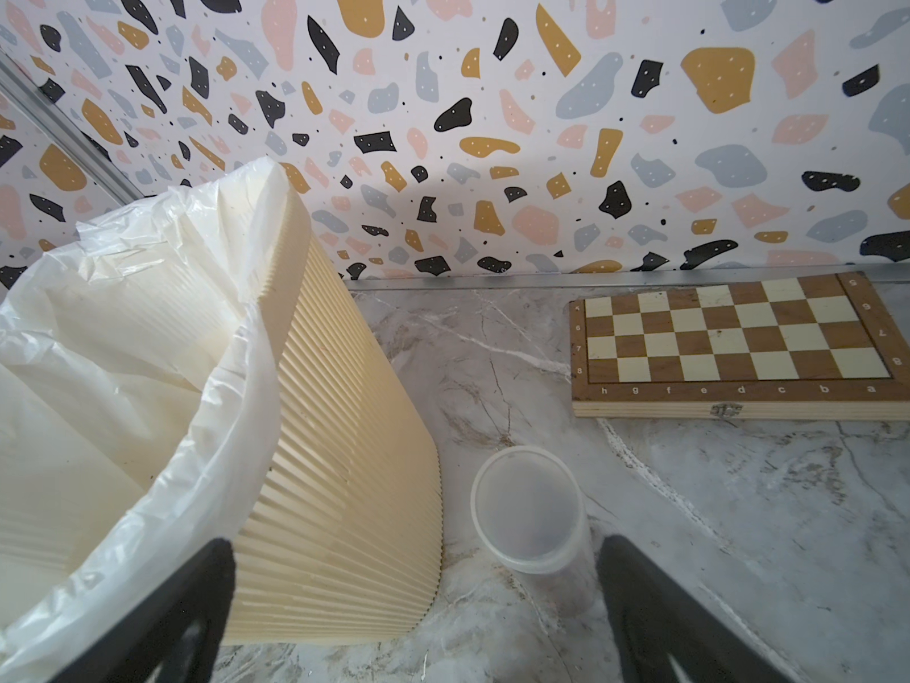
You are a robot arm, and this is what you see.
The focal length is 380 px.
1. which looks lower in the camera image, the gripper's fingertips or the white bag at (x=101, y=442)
the gripper's fingertips
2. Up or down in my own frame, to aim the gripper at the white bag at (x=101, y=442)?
down
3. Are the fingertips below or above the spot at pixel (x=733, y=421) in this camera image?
below
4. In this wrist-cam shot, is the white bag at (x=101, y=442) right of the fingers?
nope
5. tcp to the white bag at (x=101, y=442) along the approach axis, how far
approximately 16.2 cm
